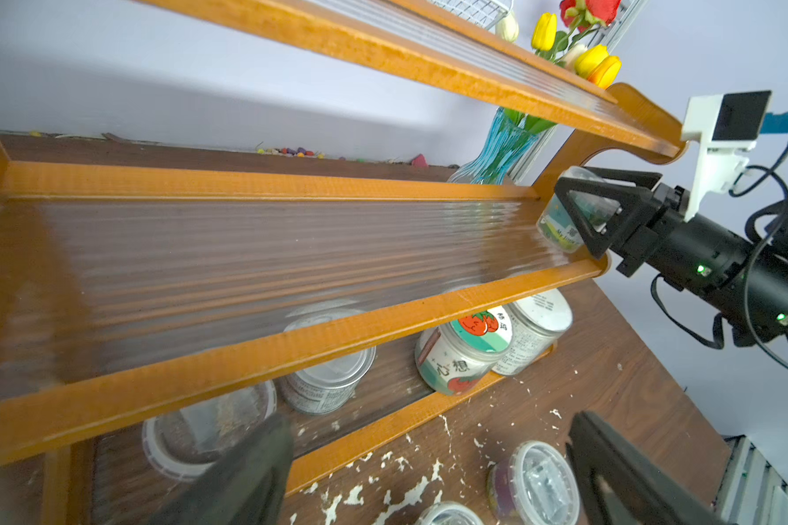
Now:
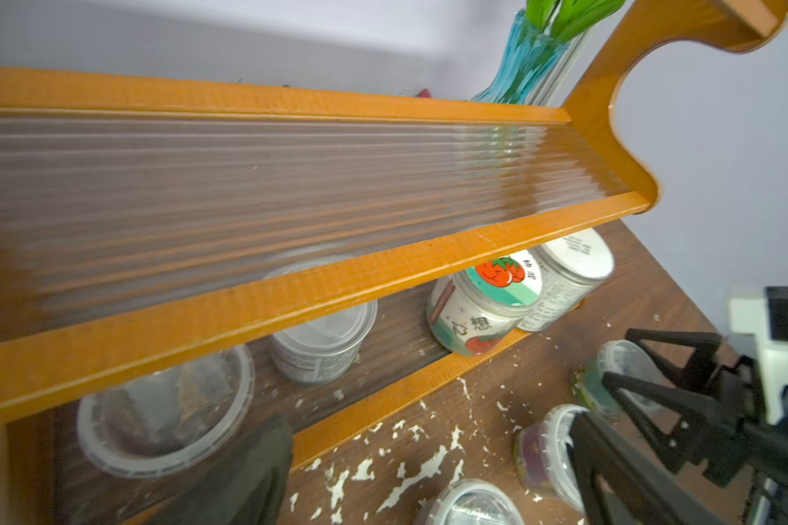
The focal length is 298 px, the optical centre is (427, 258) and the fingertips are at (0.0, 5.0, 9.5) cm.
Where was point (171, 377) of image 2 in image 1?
[213, 401]
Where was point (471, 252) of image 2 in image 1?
[454, 309]
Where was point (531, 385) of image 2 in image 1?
[504, 425]
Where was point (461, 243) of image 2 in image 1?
[447, 302]
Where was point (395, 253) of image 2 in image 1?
[397, 309]
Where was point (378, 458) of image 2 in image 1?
[368, 485]
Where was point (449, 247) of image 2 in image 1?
[437, 304]
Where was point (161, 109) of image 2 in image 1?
[227, 195]
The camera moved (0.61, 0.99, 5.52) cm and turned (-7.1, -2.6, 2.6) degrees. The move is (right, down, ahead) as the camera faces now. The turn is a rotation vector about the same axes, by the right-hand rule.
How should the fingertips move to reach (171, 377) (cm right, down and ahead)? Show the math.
Match in image 1: (213, 401)
Lens distortion: small
Without the rotation = (213, 401) rotated by (7.1, 2.6, -2.6) degrees = (248, 363)
Disparity in x = 248 - 171 = 77 px
Pixels from centre = 248 - 427 = -179 px
Depth = (focal length × move right - pixels from centre × move ahead) / disparity = (298 × 0.61 - (-179) × 5.52) / 77 = (181.78 - (-988.08)) / 77 = 1169.86 / 77 = 15.2 cm
Right of the camera ≈ -13.1 cm
Down from the camera ≈ 5.7 cm
Offset = (right, down, depth) - fingertips = (-13.1, 5.7, 15.2) - (0.0, 5.0, 9.5) = (-13.1, 0.7, 5.7) cm
Between the fingers? no
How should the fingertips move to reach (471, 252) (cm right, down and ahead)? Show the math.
Match in image 1: (454, 309)
Lens distortion: small, but non-square pixels can throw off triangulation
Estimated depth ≈ 17.1 cm
Right of the camera = (x - centre x) × depth / focal length = (471 - 427) × 17.1 / 298 = 2.5 cm
Down from the camera = (y - centre y) × depth / focal length = (252 - 258) × 17.1 / 298 = -0.3 cm
Offset = (right, down, depth) - fingertips = (2.5, -0.3, 17.1) - (0.0, 5.0, 9.5) = (2.5, -5.3, 7.6) cm
Between the fingers? no
